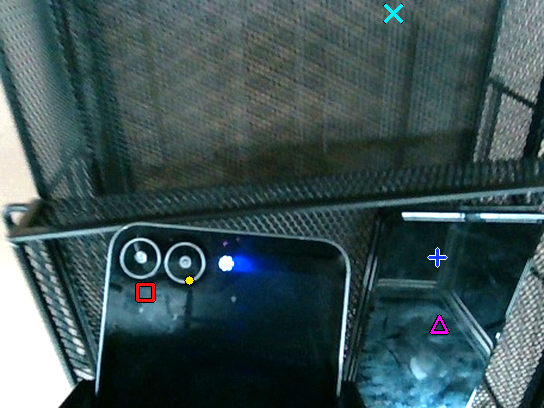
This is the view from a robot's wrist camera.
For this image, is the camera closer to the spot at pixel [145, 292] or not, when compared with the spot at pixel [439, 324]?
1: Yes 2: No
1: Yes
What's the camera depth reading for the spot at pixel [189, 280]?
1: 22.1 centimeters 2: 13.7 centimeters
2: 13.7 centimeters
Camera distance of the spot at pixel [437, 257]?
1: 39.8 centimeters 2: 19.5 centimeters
2: 19.5 centimeters
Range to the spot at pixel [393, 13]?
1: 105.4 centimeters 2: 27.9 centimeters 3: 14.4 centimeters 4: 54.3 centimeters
2: 27.9 centimeters
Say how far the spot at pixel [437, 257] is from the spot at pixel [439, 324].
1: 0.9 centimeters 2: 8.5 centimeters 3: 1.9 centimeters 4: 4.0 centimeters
4: 4.0 centimeters
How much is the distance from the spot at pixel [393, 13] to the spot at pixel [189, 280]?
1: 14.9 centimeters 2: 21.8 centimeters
2: 21.8 centimeters
